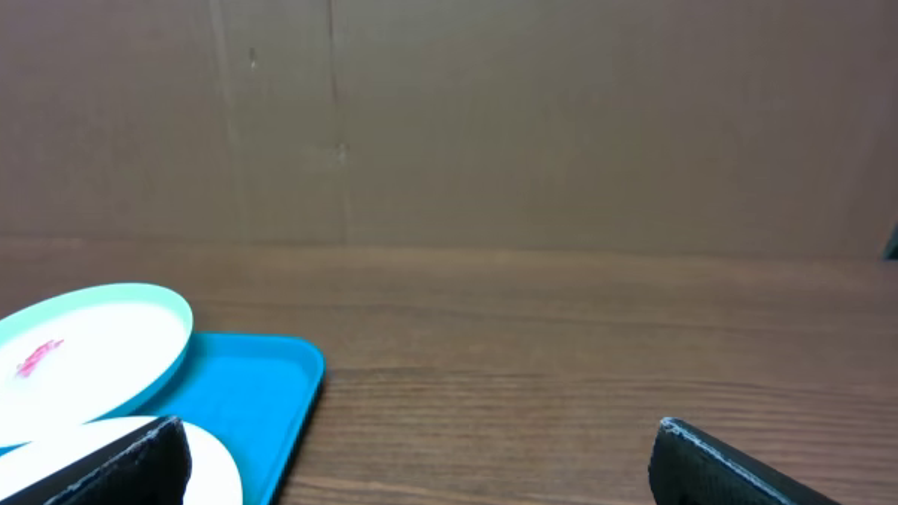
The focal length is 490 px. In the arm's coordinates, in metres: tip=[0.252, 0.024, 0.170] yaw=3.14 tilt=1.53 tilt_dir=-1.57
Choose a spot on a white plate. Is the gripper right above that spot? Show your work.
White plate: at (215, 484)
Where the gripper would land: below the picture
Gap right in the picture ≈ -0.121 m
Gap up in the picture ≈ 0.124 m
Picture right, in the arm's axes = (cos(yaw), sin(yaw)) = (cos(3.14), sin(3.14)) = (-1.000, 0.002)
Picture up, in the arm's axes = (-sin(yaw), cos(yaw)) = (-0.002, -1.000)
Move = gap right · picture right + gap up · picture up = -0.121 · (-1.000, 0.002) + 0.124 · (-0.002, -1.000) = (0.121, -0.124) m
Target = tip + move = (0.252, 0.024) + (0.121, -0.124) = (0.373, -0.100) m
Distance to move = √(0.121² + (-0.124)²) = 0.173 m
Lined up (within 0.02 m)? 0.173 ≥ 0.02, so no
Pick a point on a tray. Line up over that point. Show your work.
Tray: at (265, 394)
Where the gripper would land: below the picture
Gap right in the picture ≈ -0.122 m
Gap up in the picture ≈ 0.220 m
Picture right, in the arm's axes = (cos(yaw), sin(yaw)) = (cos(3.14), sin(3.14)) = (-1.000, 0.002)
Picture up, in the arm's axes = (-sin(yaw), cos(yaw)) = (-0.002, -1.000)
Move = gap right · picture right + gap up · picture up = -0.122 · (-1.000, 0.002) + 0.220 · (-0.002, -1.000) = (0.122, -0.220) m
Target = tip + move = (0.252, 0.024) + (0.122, -0.220) = (0.374, -0.196) m
Distance to move = √(0.122² + (-0.220)²) = 0.252 m
Lined up already (within 0.02 m)? 0.252 ≥ 0.02, so no
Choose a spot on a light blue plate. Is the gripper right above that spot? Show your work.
Light blue plate: at (72, 358)
Where the gripper would land: below the picture
Gap right in the picture ≈ -0.294 m
Gap up in the picture ≈ 0.254 m
Picture right, in the arm's axes = (cos(yaw), sin(yaw)) = (cos(3.14), sin(3.14)) = (-1.000, 0.002)
Picture up, in the arm's axes = (-sin(yaw), cos(yaw)) = (-0.002, -1.000)
Move = gap right · picture right + gap up · picture up = -0.294 · (-1.000, 0.002) + 0.254 · (-0.002, -1.000) = (0.293, -0.255) m
Target = tip + move = (0.252, 0.024) + (0.293, -0.255) = (0.545, -0.231) m
Distance to move = √(0.293² + (-0.255)²) = 0.388 m
Lined up (within 0.02 m)? 0.388 ≥ 0.02, so no
